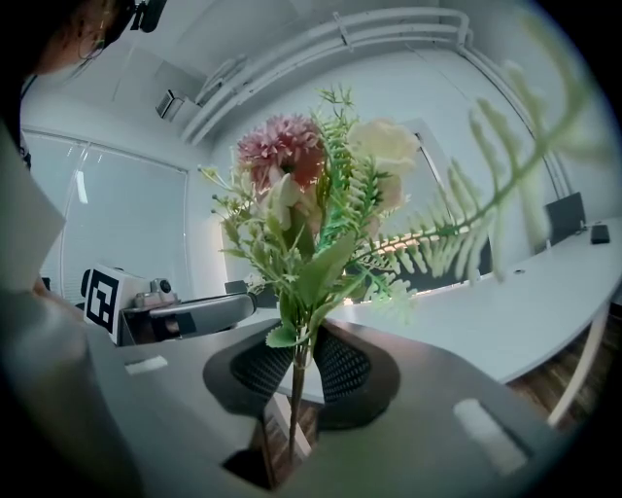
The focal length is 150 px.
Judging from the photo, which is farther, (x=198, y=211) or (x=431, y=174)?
(x=198, y=211)

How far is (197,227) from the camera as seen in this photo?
4.443ft

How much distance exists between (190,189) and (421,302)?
219.8cm

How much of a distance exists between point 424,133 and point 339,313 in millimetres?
1244

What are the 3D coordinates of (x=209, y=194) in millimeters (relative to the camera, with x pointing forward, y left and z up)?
(1531, 1221, 635)

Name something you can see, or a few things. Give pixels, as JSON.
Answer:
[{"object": "thin stems", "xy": [294, 389]}]

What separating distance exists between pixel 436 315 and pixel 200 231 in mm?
1943

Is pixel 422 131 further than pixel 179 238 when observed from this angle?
No

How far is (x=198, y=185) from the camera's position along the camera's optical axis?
4.670 feet

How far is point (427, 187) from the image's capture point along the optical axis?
788 millimetres

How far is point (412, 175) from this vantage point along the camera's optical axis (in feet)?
2.713

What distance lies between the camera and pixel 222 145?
1505 mm

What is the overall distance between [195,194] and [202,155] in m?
0.622

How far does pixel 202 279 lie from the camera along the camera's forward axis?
1.283 metres

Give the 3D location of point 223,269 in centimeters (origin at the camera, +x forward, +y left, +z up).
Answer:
(149.7, 97.2, -26.5)

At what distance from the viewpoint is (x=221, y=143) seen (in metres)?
1.523

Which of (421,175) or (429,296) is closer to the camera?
(429,296)

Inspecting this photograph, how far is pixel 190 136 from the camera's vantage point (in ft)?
4.346
